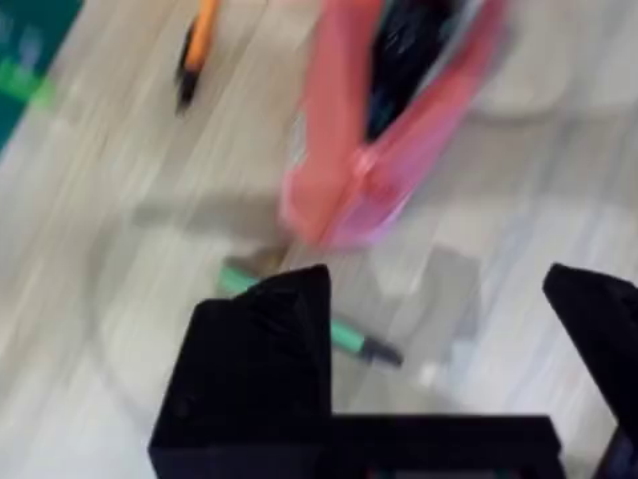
Figure out whether the green pen near (346, 337) or the bag near (372, 148) is nearer the camera.
Closer: the bag
Not the pixel distance, the real one: how far is the green pen near (346, 337) from the bag near (372, 148)?
About 5.6 inches.
How far from the camera would you say pixel (404, 326) is?
Roughly 13.9 inches.
Tell me the distance between the camera and pixel (134, 441).
About 13.2 inches from the camera.
Which of pixel (322, 216) and pixel (362, 343) is the camera farther from?
Pixel (362, 343) is farther.
Find the distance between pixel (347, 43) and the camera.
10.8 inches from the camera.
